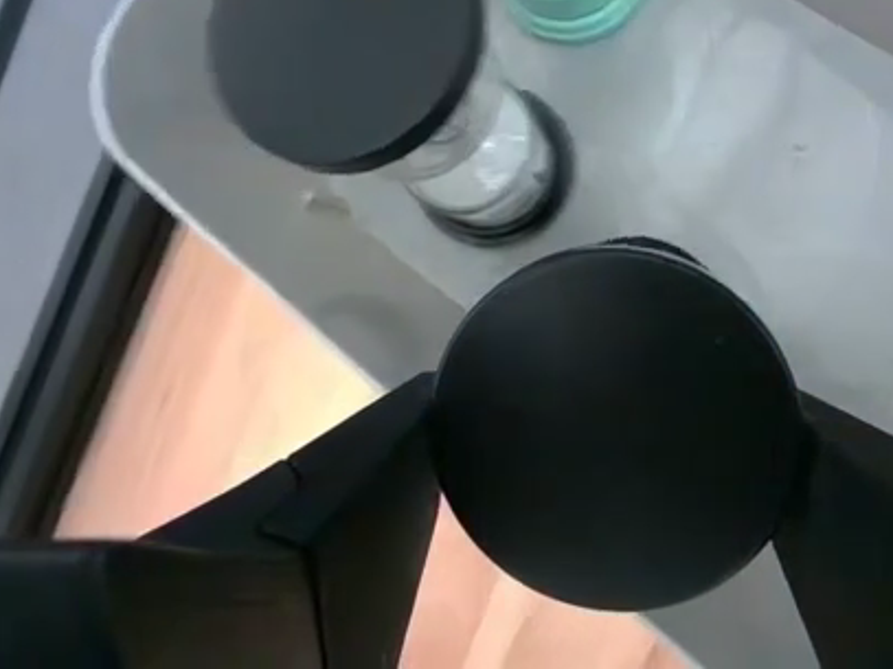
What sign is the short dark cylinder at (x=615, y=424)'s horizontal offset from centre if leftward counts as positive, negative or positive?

negative

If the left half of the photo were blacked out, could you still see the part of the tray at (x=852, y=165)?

yes

